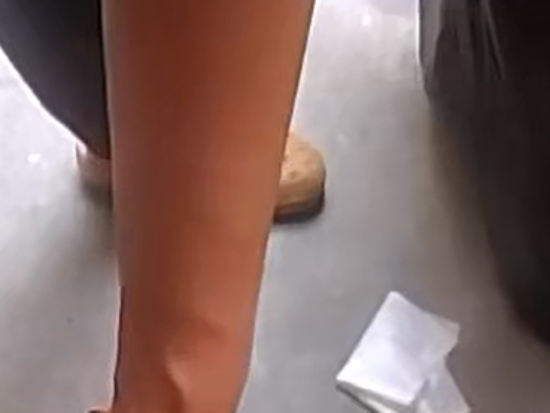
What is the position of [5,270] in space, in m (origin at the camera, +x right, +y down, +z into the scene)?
(-0.249, 0.059, 1.053)

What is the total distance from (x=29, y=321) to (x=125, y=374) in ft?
2.249

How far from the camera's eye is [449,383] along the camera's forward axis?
0.937 meters

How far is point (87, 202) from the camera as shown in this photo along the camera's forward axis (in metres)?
1.076

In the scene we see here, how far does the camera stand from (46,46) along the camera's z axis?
86.1 cm

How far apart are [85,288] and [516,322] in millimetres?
375

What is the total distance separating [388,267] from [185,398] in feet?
2.187

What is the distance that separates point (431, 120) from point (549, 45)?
27.2cm

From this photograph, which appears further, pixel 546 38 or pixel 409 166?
pixel 409 166

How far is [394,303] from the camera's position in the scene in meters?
0.973

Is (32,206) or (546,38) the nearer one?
(546,38)

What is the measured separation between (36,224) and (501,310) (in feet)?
1.424

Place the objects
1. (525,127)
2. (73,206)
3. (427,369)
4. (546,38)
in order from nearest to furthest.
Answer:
(546,38) < (525,127) < (427,369) < (73,206)

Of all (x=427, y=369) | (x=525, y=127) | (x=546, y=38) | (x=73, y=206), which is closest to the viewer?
(x=546, y=38)

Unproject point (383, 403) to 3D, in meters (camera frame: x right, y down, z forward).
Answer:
(0.087, 0.158, 0.929)

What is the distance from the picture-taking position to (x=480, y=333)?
956 millimetres

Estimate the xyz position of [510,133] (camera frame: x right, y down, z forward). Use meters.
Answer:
(0.180, -0.056, 0.888)

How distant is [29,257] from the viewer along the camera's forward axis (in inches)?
41.66

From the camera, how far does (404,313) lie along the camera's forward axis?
3.177ft

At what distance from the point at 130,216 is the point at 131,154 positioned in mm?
19

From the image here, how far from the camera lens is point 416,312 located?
971 mm

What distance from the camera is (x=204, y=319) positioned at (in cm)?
34.0

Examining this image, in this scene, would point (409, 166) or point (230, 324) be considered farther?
point (409, 166)
